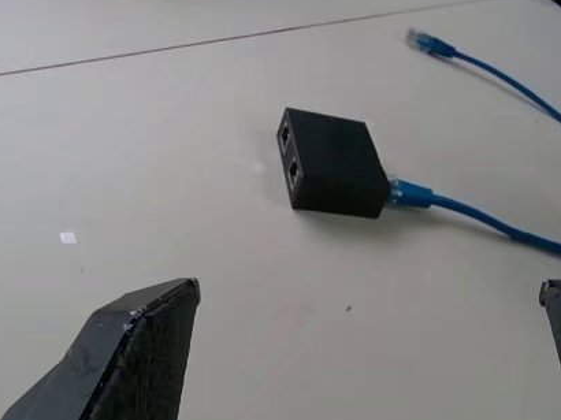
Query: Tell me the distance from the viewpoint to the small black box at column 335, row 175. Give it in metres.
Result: About 0.248m from the camera.
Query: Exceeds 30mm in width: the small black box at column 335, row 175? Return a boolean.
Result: true
